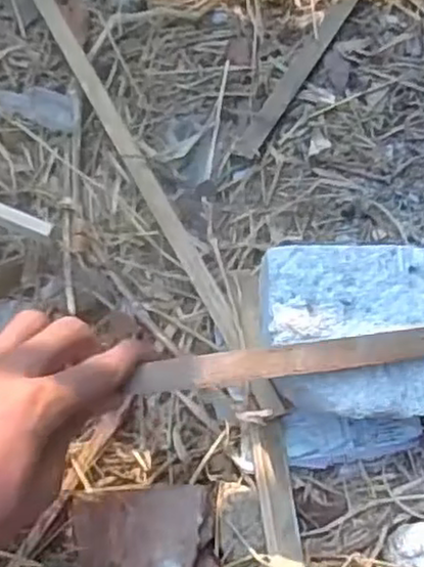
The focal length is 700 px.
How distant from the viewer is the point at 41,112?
0.49 meters

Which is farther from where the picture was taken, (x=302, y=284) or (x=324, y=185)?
(x=324, y=185)

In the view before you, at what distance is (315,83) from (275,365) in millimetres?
228

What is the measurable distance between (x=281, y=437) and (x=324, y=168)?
18.9cm

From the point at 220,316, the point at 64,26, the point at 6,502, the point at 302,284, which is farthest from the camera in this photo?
the point at 64,26

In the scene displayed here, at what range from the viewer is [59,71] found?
511 mm

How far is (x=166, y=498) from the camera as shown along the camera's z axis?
425 mm

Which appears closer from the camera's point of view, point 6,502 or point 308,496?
point 6,502

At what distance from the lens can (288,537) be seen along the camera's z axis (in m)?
0.43

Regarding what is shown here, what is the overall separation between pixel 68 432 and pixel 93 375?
29 millimetres

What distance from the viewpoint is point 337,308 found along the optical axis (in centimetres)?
40.3

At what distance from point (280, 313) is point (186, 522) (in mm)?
137

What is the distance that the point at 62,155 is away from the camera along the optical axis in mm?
503

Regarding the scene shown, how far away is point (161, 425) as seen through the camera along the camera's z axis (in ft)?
1.51

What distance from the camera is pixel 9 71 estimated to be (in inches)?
20.04

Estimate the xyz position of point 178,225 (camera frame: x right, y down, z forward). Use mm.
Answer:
(-21, -38, 472)

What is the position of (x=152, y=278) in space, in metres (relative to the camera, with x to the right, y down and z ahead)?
(-0.039, -0.003, 0.484)

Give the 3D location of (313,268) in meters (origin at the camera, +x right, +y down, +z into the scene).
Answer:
(0.059, -0.008, 0.404)

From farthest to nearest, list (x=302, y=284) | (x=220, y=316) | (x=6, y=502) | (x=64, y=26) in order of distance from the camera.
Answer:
(x=64, y=26)
(x=220, y=316)
(x=302, y=284)
(x=6, y=502)

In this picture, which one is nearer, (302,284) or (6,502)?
(6,502)

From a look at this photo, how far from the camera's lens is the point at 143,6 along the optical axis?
1.708ft

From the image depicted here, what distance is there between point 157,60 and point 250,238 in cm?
15.0

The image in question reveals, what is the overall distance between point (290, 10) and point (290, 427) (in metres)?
0.30
